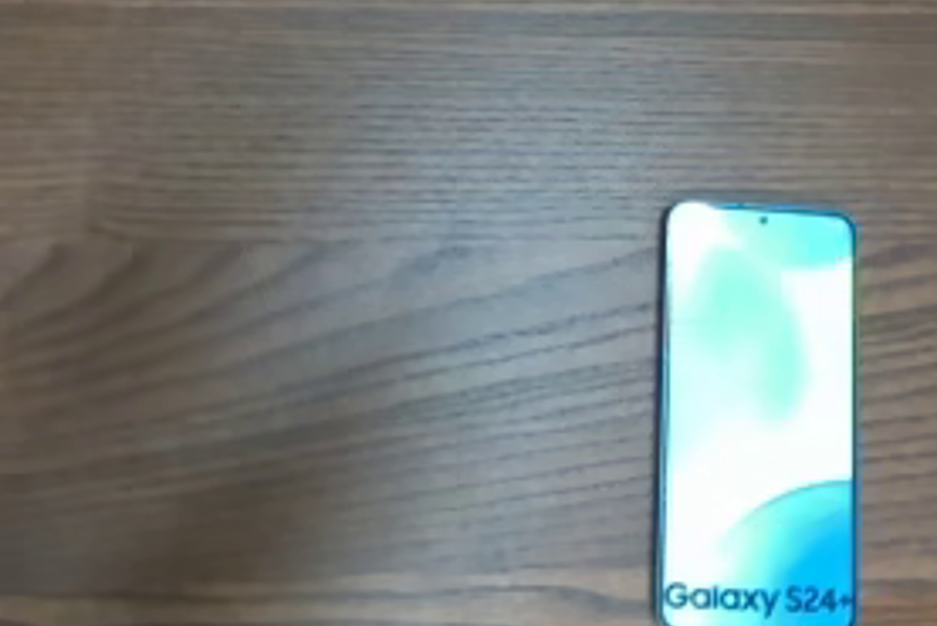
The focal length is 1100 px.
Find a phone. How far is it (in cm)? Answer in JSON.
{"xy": [752, 580], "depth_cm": 40.0}
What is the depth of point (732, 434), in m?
0.409
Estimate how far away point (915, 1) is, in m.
0.454
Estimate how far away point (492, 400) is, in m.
0.408
